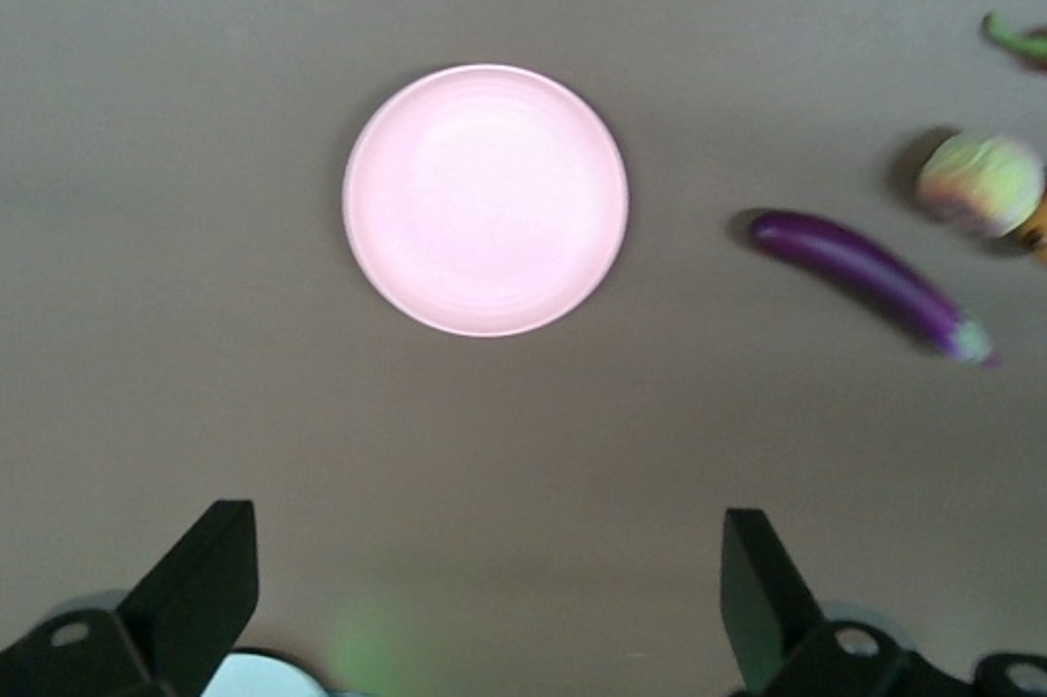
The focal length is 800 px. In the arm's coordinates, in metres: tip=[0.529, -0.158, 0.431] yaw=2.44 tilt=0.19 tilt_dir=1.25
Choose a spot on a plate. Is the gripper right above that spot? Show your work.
Plate: at (487, 197)
Spot straight below the gripper: (482, 186)
Offset right in the picture ≈ 0.004 m
Offset up in the picture ≈ -0.008 m
Picture right, in the arm's axes = (cos(yaw), sin(yaw)) = (cos(2.44), sin(2.44)) = (-0.764, 0.645)
Picture up, in the arm's axes = (-sin(yaw), cos(yaw)) = (-0.645, -0.764)
Move = offset right · picture right + offset up · picture up = 0.004 · (-0.764, 0.645) + (-0.008) · (-0.645, -0.764) = (0.002, 0.009) m
New position = tip + move = (0.529, -0.158) + (0.002, 0.009) = (0.531, -0.149) m
Length of the move = √(0.002² + 0.009²) = 0.009 m
Lined up (within 0.02 m)? 0.009 < 0.02, so yes
